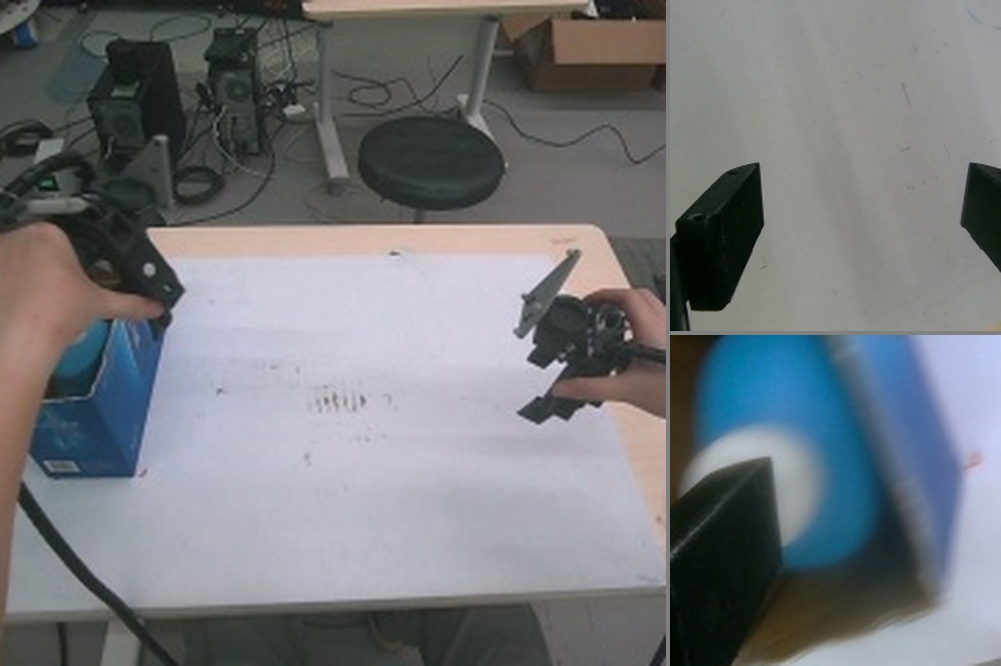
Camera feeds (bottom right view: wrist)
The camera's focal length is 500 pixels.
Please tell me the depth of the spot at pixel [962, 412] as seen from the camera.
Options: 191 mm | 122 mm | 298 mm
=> 298 mm
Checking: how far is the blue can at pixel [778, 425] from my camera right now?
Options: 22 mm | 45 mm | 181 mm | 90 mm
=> 181 mm
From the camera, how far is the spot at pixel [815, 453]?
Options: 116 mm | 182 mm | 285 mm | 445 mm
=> 182 mm
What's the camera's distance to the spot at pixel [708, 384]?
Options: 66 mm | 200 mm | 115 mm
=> 200 mm
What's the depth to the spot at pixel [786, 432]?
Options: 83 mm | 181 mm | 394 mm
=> 181 mm
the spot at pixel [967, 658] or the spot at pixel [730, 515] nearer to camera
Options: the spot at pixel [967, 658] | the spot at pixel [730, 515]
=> the spot at pixel [730, 515]
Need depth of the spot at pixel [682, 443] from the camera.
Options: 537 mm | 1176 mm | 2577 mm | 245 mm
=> 245 mm
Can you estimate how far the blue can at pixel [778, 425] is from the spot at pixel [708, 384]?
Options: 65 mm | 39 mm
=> 39 mm
